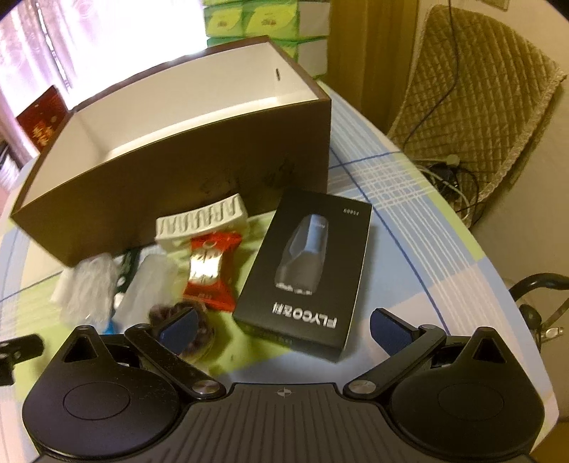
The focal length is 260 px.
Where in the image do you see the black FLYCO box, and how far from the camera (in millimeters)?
(308, 271), 189 millimeters

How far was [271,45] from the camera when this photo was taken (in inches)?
11.80

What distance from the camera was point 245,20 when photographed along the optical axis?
1.184 ft

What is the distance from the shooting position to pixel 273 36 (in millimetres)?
357

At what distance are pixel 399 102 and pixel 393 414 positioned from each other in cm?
102.6

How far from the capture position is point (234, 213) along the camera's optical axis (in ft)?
0.743

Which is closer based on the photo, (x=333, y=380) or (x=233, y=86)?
(x=333, y=380)

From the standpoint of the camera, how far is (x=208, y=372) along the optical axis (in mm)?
197

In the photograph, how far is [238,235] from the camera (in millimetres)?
232

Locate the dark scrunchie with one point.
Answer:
(203,321)

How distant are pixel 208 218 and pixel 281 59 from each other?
228mm

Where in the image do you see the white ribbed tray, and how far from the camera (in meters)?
(203, 215), 0.233 meters

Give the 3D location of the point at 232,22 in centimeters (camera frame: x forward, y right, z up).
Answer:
(37.9, -10.3, 44.2)

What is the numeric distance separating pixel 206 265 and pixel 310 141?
136 millimetres

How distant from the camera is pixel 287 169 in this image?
23.2 cm

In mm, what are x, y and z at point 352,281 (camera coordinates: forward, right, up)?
(182, 48, -25)

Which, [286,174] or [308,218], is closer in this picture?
[308,218]

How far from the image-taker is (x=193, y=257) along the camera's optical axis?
0.719 feet

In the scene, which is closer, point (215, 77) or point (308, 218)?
point (308, 218)

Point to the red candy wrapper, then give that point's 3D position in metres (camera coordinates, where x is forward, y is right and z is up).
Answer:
(210, 274), at (0.215, -0.061, -0.023)

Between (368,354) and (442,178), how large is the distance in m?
0.640
